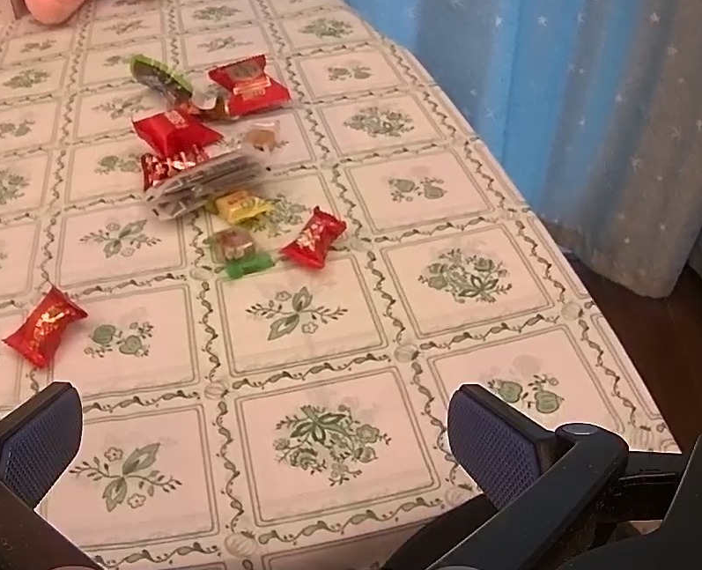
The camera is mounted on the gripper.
Estimate the distance between the camera and the spot at x=634, y=415. Measure in centimetres. Answer in JSON.
Answer:
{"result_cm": 32.1}
At what distance from the camera does the spot at x=229, y=528 appear? Measure in centimetres. Answer in JSON.
Answer:
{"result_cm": 28.2}
So is the spot at x=574, y=262 further from the camera than 300cm, would you say? Answer in JSON.
Answer:
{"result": false}
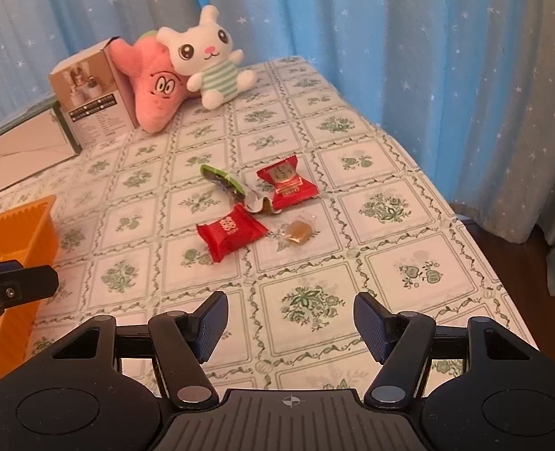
Estimate the distance between the camera and the spot at x=437, y=19. Measure in centimetres. Answer in JSON.
Answer:
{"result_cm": 60.7}
At what distance from the camera does the spot at x=187, y=121 appear? Measure in centimetres. Answer in JSON.
Answer:
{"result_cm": 56.7}
So is the spot at x=470, y=258 further from the camera than 11cm, would you say? Answer in JSON.
Answer:
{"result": true}
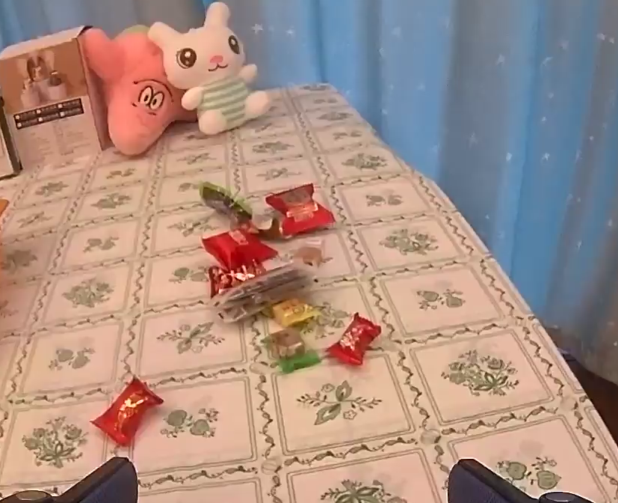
Estimate the distance between the camera and the spot at x=272, y=297. Measure in centimetres. Answer in JSON.
Answer:
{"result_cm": 44.1}
At what distance from the camera does the spot at x=22, y=370 appear? Measure in centimetres. Answer in JSON.
Answer:
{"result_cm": 41.4}
So is the spot at x=363, y=299 further from the camera than 29cm, would you say? Answer in JSON.
Answer:
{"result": true}
